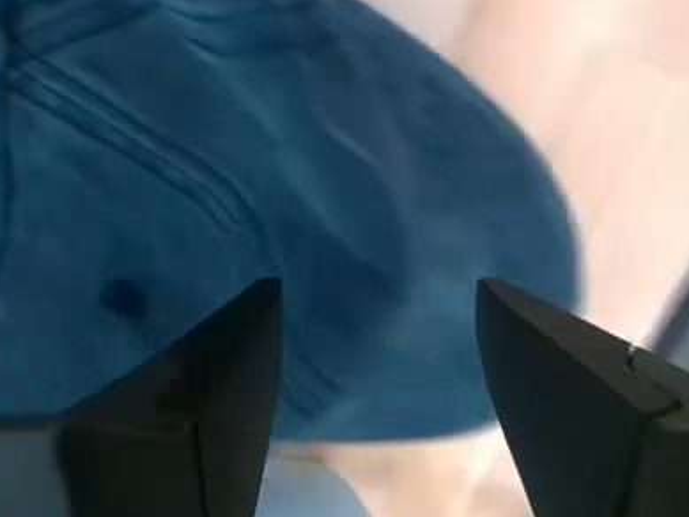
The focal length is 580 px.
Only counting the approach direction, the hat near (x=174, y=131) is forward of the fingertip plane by 5.1 cm.
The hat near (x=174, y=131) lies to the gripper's left.
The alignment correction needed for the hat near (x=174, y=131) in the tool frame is 5.1 cm to the left and 2.3 cm up.
